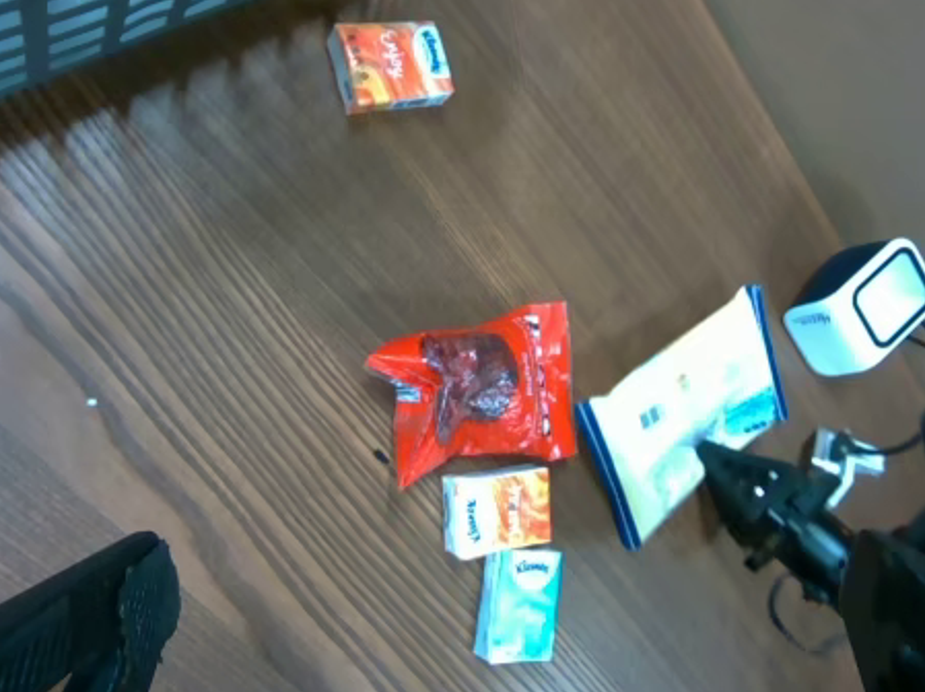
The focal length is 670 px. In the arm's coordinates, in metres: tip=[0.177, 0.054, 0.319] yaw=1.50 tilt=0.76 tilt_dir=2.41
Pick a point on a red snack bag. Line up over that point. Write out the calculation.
Red snack bag: pixel (483, 377)
Where the gripper would land: (213, 445)
Error right in the picture ≈ 0.151 m
Error up in the picture ≈ 0.043 m
Picture right, in the arm's axes = (cos(yaw), sin(yaw)) = (cos(1.50), sin(1.50)) = (0.071, 0.997)
Picture up, in the arm's axes = (-sin(yaw), cos(yaw)) = (-0.997, 0.071)
Move = error right * picture right + error up * picture up = 0.151 * (0.071, 0.997) + 0.043 * (-0.997, 0.071) = (-0.032, 0.154) m
Goal = tip + move = (0.177, 0.054) + (-0.032, 0.154) = (0.145, 0.208) m
Length of the move = sqrt((-0.032)^2 + 0.154^2) = 0.157 m
Lined up to begin with (within 0.02 m)? 0.157 >= 0.02, so no
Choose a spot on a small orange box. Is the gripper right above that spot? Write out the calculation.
Small orange box: pixel (388, 54)
Where the gripper would land: (213, 445)
Error right in the picture ≈ 0.087 m
Error up in the picture ≈ 0.253 m
Picture right, in the arm's axes = (cos(yaw), sin(yaw)) = (cos(1.50), sin(1.50)) = (0.071, 0.997)
Picture up, in the arm's axes = (-sin(yaw), cos(yaw)) = (-0.997, 0.071)
Move = error right * picture right + error up * picture up = 0.087 * (0.071, 0.997) + 0.253 * (-0.997, 0.071) = (-0.246, 0.105) m
Goal = tip + move = (0.177, 0.054) + (-0.246, 0.105) = (-0.069, 0.159) m
Length of the move = sqrt((-0.246)^2 + 0.105^2) = 0.267 m
Lined up (within 0.02 m)? 0.267 >= 0.02, so no
